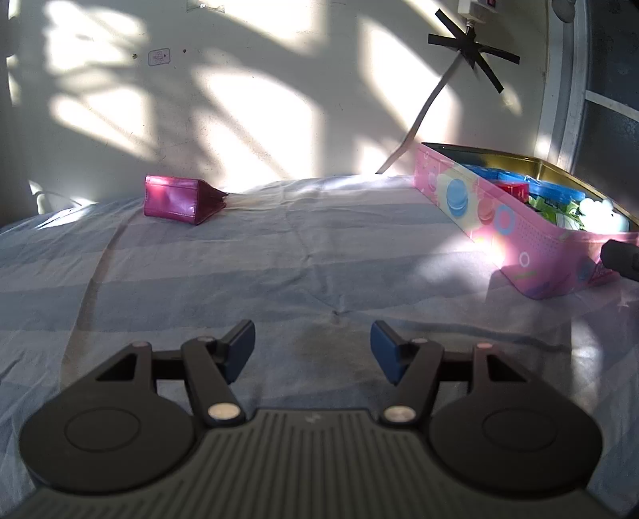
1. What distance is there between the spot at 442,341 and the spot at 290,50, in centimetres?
40.6
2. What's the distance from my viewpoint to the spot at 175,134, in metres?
0.386
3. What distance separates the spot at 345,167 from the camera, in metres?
0.475
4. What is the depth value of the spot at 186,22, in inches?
11.5
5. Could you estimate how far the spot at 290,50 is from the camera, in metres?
0.350
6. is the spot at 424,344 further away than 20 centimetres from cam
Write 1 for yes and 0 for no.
0
